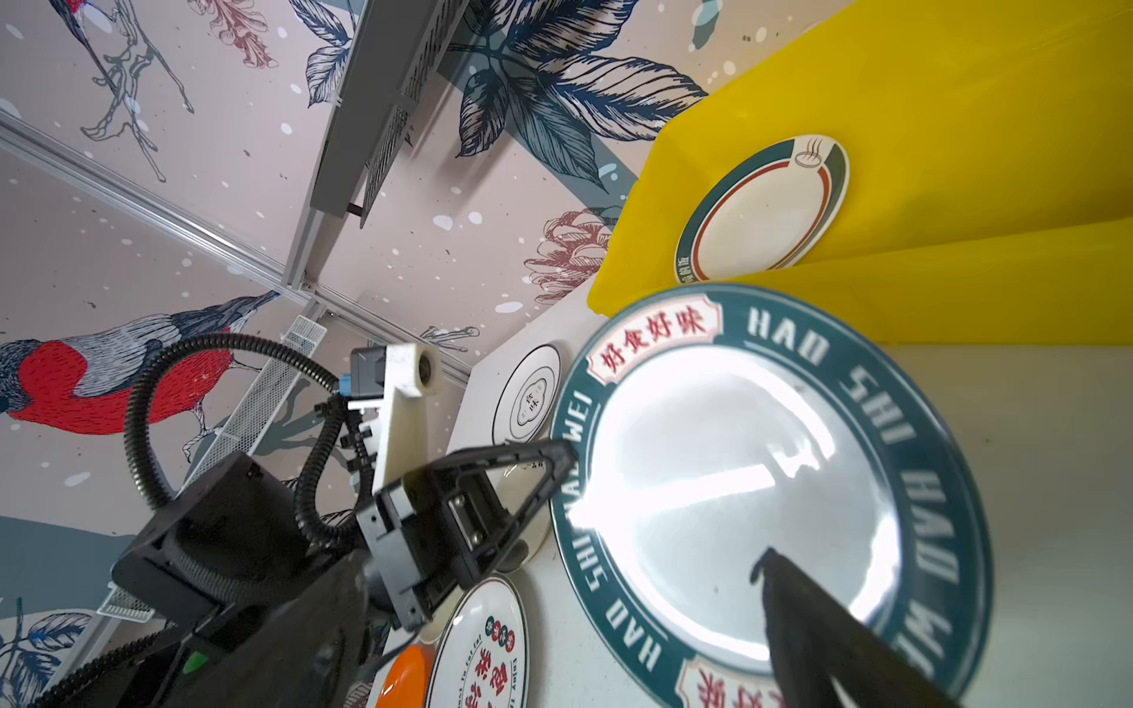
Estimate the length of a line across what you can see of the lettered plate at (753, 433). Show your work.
True size ≈ 17.7 cm
Edges: (551, 505), (972, 482)
Size in the image = √((972 - 551)² + (505 - 482)²) = 422 px
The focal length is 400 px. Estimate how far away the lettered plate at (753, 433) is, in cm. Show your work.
Distance from the camera = focal length · true size / size in the image = 400 · 17.7 / 422 = 16.8 cm
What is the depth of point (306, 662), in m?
0.074
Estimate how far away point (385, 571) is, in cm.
19.4
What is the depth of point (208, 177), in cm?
67.6
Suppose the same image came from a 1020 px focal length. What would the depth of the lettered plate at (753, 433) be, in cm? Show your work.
Distance from the camera = focal length · true size / size in the image = 1020 · 17.7 / 422 = 42.8 cm
